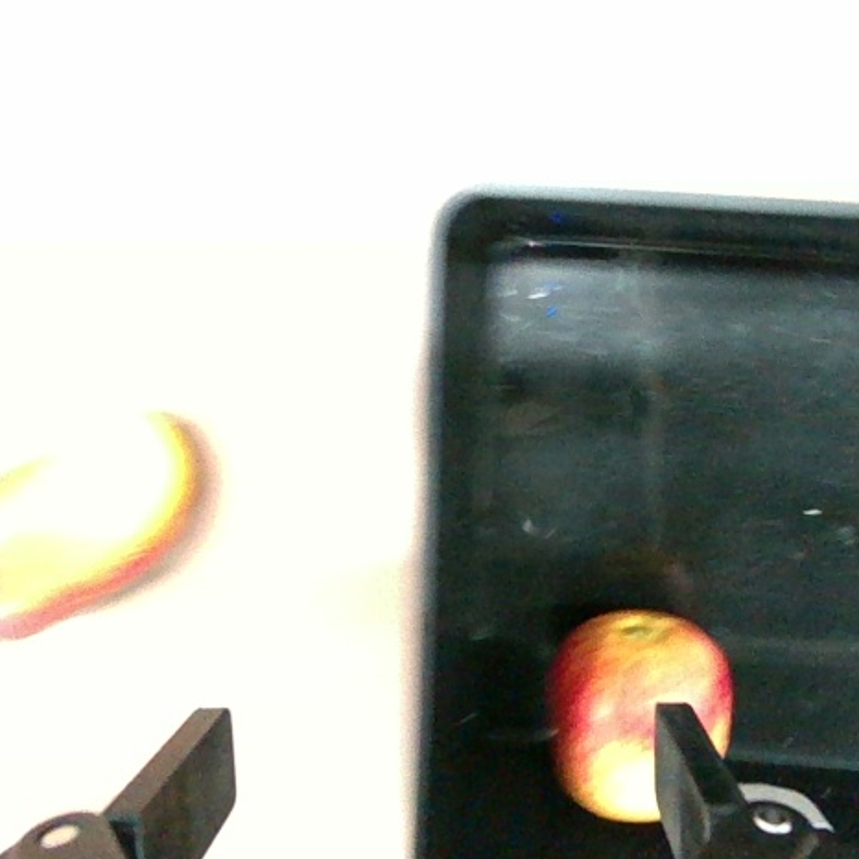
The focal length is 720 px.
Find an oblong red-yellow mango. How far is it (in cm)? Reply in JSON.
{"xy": [83, 520], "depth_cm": 27.2}
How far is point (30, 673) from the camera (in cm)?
35.7
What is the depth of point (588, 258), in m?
0.28
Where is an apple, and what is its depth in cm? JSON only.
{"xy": [627, 662], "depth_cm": 26.9}
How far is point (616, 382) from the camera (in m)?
0.29
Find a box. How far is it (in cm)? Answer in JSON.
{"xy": [778, 424], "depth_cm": 29.1}
